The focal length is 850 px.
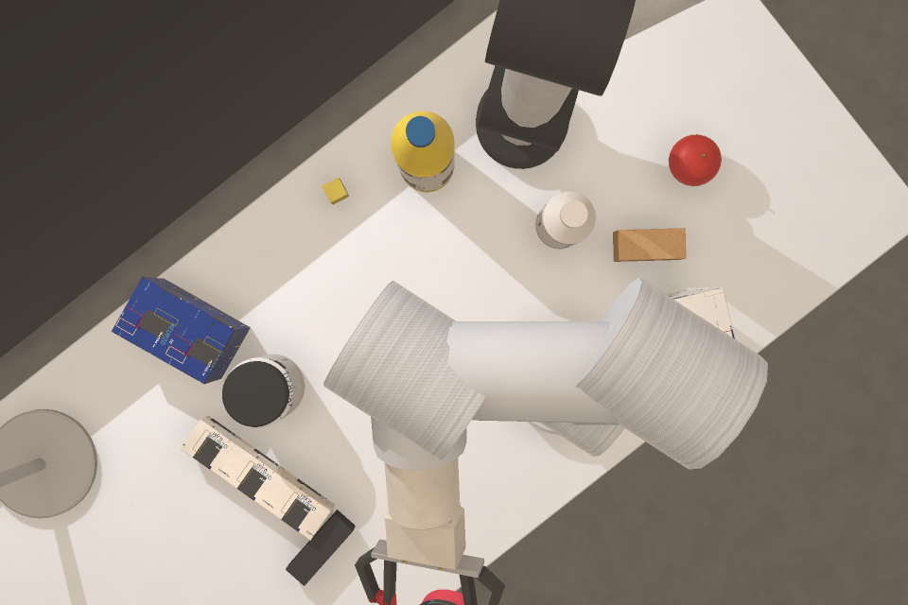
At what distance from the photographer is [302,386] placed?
1.05 metres

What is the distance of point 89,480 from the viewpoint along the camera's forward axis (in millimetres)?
1065

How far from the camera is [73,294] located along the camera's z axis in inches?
76.92

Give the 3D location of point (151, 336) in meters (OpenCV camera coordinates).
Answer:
(-0.356, 0.040, 1.002)

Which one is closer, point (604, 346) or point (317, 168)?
point (604, 346)

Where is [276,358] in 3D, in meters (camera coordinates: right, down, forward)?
(-0.214, 0.068, 1.025)

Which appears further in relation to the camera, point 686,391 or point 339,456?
point 339,456

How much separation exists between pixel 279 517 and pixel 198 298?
0.29 metres

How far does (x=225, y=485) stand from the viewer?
42.46 inches

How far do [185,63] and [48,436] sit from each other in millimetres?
614

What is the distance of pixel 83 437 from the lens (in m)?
1.06

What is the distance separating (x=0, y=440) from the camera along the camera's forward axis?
1.06 meters

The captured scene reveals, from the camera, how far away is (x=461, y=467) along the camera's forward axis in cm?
107.9

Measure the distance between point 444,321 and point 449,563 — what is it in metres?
0.22

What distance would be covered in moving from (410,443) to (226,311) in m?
0.49

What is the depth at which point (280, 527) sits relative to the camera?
42.46 inches

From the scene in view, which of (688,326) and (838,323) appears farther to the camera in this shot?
(838,323)
